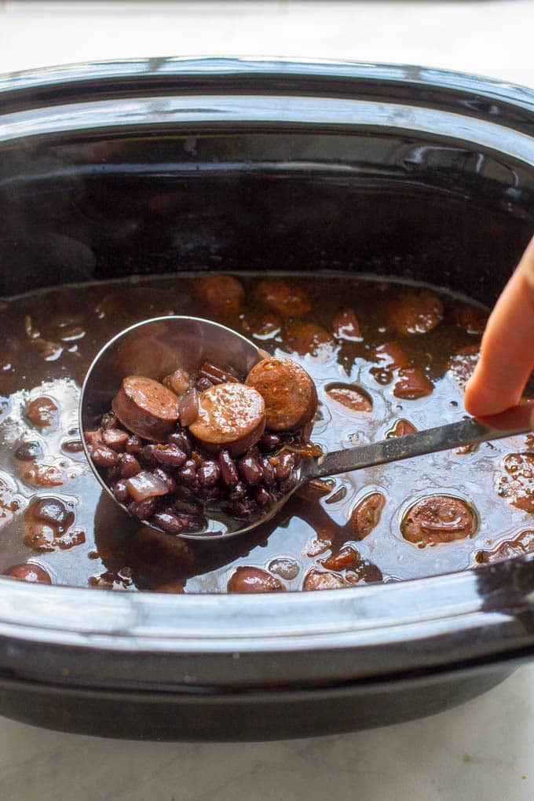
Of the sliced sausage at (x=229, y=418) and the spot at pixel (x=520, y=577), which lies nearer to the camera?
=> the spot at pixel (x=520, y=577)
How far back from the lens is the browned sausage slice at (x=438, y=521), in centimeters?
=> around 46 cm
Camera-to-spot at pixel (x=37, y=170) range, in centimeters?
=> around 49 cm
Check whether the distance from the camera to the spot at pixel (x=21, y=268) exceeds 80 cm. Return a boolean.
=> false
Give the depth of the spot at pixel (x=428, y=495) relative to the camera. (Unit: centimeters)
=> around 47 cm
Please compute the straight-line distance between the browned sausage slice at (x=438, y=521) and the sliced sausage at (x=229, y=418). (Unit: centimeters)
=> around 9 cm
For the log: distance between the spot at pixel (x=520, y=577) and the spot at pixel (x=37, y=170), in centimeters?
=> around 26 cm
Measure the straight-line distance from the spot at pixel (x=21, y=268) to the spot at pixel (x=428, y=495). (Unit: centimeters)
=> around 20 cm
